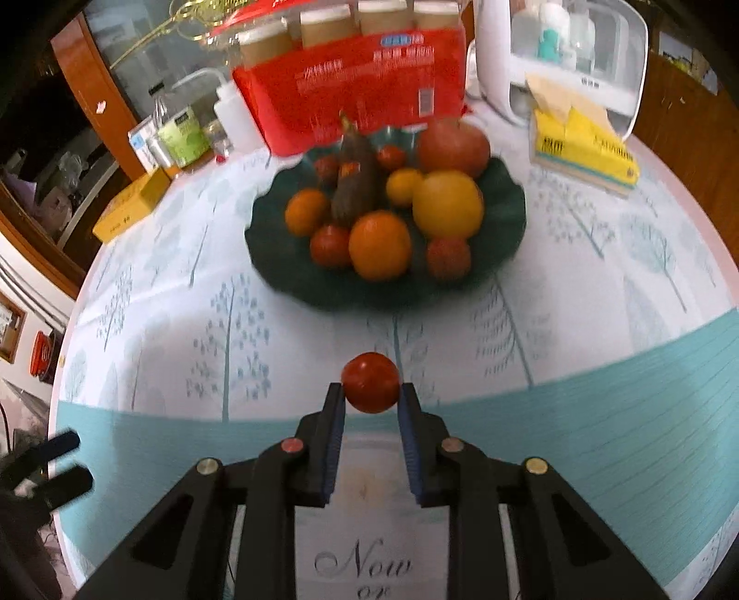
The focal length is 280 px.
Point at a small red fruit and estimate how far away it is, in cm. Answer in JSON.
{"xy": [370, 381], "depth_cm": 11.4}
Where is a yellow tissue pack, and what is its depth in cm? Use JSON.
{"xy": [584, 150], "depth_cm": 19.6}
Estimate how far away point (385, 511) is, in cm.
13.4
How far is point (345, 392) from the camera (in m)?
0.119
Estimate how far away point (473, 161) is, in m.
0.199
